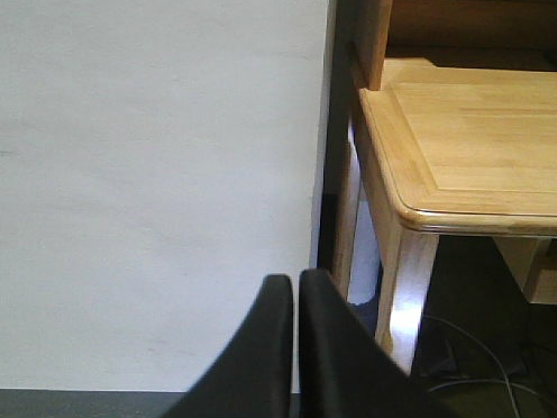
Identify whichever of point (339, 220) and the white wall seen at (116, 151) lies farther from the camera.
point (339, 220)
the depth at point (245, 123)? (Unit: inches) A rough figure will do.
30 inches
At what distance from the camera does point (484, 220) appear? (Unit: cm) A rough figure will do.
51 centimeters
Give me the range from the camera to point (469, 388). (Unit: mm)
1245 millimeters
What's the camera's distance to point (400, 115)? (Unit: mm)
681 millimeters
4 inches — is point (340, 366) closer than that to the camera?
yep
